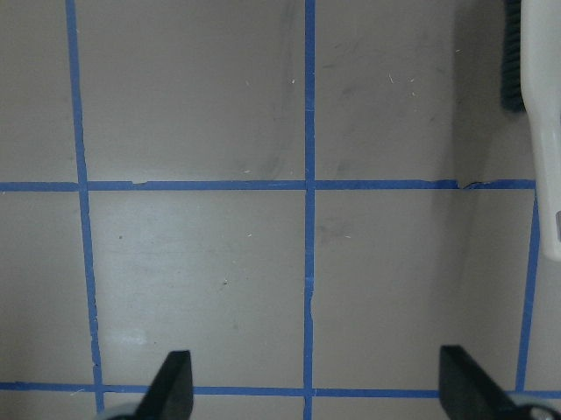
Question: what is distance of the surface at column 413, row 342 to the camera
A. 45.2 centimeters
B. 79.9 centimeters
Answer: A

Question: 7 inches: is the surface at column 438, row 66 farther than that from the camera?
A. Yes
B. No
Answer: A

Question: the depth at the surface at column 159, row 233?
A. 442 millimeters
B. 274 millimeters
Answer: A

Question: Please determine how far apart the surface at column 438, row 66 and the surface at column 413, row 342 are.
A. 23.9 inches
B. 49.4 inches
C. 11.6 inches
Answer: C

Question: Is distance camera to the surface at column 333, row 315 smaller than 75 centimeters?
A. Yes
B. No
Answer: A

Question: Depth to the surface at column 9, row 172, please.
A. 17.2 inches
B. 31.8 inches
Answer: A

